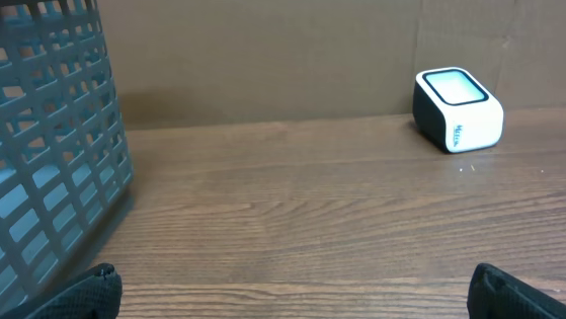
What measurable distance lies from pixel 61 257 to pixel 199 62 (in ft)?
1.385

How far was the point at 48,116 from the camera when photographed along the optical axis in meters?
0.268

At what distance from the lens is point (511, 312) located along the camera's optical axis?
0.068 meters

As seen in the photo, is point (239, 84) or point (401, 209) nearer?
point (401, 209)

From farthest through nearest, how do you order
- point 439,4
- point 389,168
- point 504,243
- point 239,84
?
point 239,84, point 439,4, point 389,168, point 504,243

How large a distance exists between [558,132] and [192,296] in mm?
561

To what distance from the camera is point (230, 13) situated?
561 mm

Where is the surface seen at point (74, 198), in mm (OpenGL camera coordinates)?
(-189, -36, -299)

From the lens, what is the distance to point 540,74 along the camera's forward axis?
551 millimetres

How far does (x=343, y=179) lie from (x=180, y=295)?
0.241 metres

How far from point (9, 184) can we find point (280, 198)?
0.855ft

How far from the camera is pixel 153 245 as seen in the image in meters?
0.355

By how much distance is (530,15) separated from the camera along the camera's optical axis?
0.510m

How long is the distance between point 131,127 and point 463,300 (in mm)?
727

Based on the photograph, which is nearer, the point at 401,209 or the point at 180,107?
the point at 401,209

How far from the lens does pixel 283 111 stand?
0.637m

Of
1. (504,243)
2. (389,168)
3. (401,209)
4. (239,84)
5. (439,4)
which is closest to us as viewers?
(504,243)

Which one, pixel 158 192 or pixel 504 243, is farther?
pixel 158 192

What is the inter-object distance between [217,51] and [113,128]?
28.8 centimetres

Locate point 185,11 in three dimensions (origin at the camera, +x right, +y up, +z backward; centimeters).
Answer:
(-16.6, 25.3, -57.0)

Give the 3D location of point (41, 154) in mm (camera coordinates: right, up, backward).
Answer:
(-190, 4, -259)

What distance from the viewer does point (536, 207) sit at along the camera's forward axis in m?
0.349

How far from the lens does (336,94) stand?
60.7 cm
